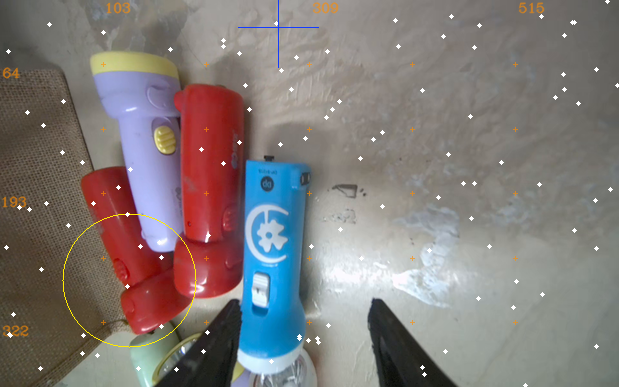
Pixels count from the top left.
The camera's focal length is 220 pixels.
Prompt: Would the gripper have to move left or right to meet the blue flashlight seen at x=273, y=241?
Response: Going by the photo, left.

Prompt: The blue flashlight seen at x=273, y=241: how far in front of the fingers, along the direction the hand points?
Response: About 1.4 inches.

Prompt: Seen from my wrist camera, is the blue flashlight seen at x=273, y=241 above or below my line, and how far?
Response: Target offset 0.4 inches up.

